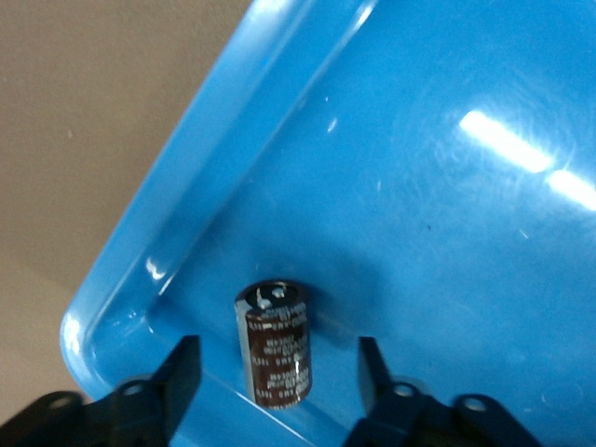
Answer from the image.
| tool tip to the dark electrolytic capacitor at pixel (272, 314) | 4.3 centimetres. |
